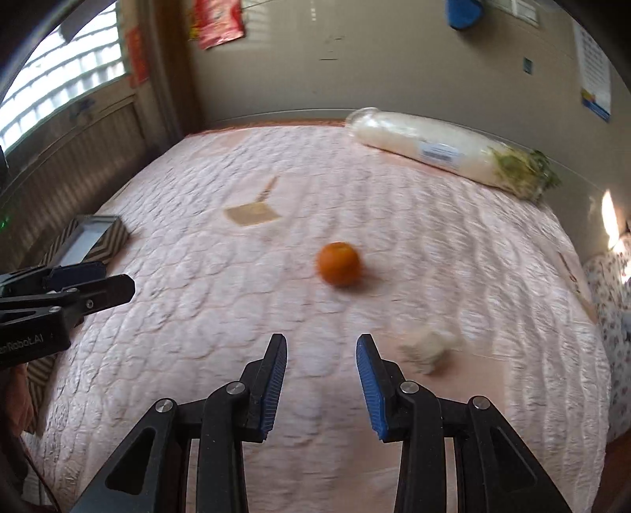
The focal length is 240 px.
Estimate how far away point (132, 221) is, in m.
0.28
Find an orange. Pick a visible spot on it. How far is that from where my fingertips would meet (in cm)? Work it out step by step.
Where the fingertips would meet: at (318, 347), depth ≈ 12.9 cm
Orange: at (338, 259), depth ≈ 16.9 cm
Forward = object depth - fingertip depth = 16.9 - 12.9 = 4.0 cm
Right of the fingertips ≈ 1.4 cm
Down from the fingertips ≈ -5.1 cm
Total distance = √(forward² + right² + down²) = √(4.0² + 1.4² + (-5.1)²) = 6.6 cm
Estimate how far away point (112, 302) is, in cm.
10.9
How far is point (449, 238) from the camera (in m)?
0.21
